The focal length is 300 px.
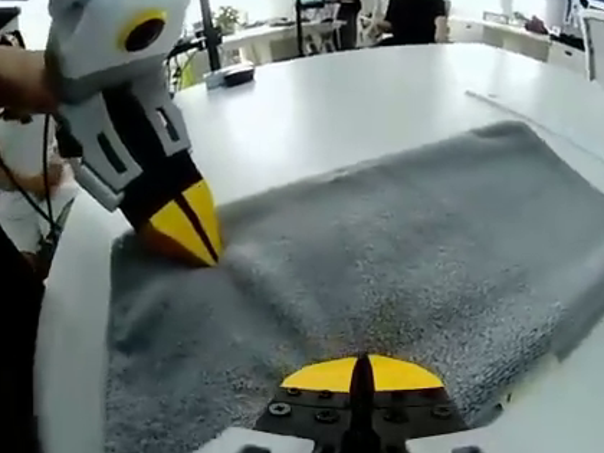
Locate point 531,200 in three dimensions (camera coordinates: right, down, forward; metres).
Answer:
(0.155, -0.017, 0.164)

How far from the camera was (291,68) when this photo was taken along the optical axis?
60.0cm

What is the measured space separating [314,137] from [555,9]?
6742 millimetres

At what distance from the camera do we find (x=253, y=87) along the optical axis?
0.51m

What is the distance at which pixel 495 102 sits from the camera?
339mm

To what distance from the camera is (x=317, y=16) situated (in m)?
1.84

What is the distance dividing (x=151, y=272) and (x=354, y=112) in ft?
0.93

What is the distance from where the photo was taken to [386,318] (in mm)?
130

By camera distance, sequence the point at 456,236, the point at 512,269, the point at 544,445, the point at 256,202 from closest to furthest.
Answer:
the point at 544,445 < the point at 512,269 < the point at 456,236 < the point at 256,202

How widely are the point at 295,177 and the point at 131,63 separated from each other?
0.16 meters

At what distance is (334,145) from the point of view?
0.934ft

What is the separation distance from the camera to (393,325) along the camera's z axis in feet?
0.41

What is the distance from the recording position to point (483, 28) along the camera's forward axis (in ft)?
6.78

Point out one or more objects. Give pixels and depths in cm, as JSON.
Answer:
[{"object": "towel", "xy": [452, 246], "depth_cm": 15.2}]

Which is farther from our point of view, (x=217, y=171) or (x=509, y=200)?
(x=217, y=171)

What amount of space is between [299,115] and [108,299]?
0.29 metres

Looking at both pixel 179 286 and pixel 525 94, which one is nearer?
pixel 179 286

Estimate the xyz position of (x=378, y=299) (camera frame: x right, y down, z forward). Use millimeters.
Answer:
(36, 35, 137)
